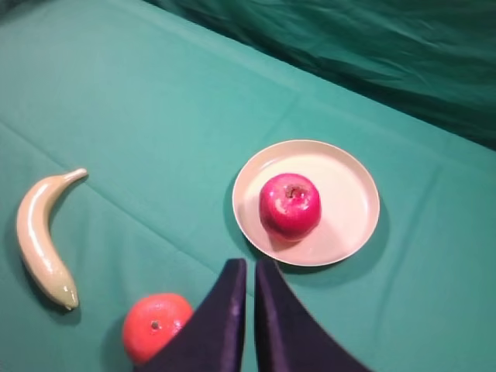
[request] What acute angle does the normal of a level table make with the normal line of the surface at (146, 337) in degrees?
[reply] 7
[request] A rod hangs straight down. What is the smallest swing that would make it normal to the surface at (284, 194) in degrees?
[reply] 1
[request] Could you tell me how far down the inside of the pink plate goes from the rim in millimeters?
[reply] 16
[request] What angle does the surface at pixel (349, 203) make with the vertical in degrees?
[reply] 88
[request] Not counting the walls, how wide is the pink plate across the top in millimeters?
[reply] 177
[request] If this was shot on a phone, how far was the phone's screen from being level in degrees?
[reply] 32
